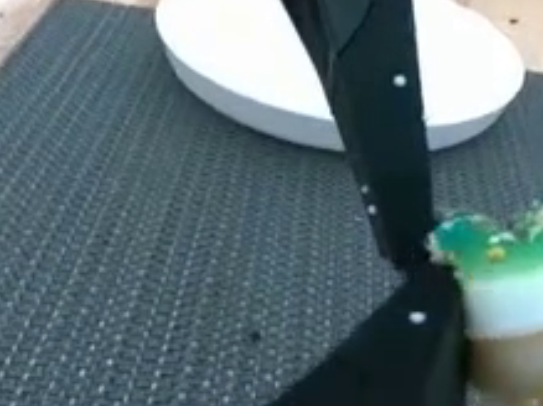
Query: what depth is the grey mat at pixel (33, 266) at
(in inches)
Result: It's 11.8 in away.
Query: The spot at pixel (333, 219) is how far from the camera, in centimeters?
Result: 33.6 cm, roughly.
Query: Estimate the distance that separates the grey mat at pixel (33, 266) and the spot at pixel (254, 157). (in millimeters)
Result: 106 mm
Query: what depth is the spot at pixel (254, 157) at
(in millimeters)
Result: 366 mm.
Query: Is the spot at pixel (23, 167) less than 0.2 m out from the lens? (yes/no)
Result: no
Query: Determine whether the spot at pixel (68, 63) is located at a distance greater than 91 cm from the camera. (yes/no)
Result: no
